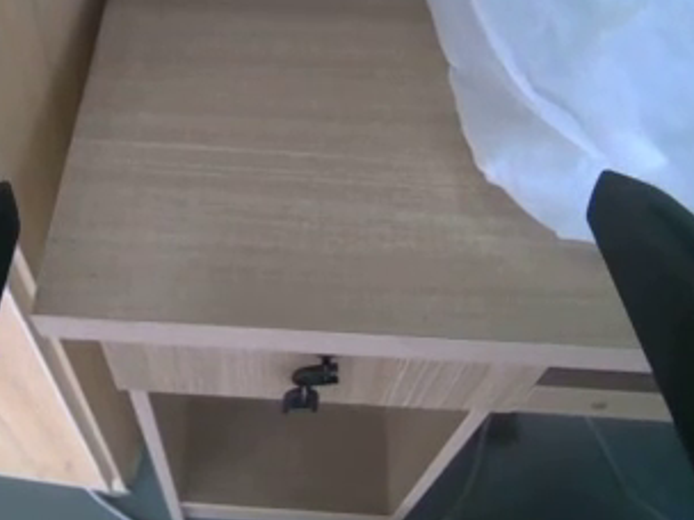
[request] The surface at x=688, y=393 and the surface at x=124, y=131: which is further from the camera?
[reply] surface at x=124, y=131
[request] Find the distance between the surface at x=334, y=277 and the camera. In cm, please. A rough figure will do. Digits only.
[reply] 44
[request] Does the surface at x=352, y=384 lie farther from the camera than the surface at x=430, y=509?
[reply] No.
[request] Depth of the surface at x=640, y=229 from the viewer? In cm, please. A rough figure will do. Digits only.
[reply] 12
